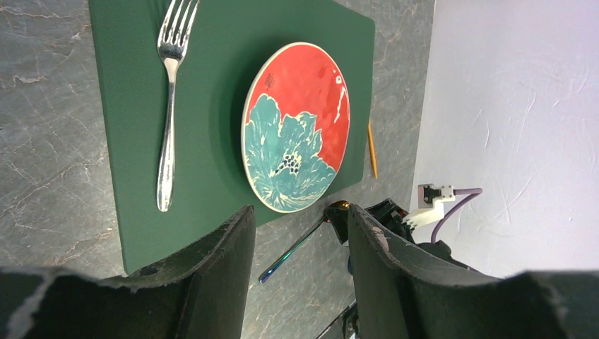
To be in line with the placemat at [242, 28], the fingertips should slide 0.06m left.
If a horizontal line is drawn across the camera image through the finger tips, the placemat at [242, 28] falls above it.
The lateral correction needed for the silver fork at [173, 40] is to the left.
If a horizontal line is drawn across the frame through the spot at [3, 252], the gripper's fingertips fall above it.
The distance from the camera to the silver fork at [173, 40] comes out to 0.27m.
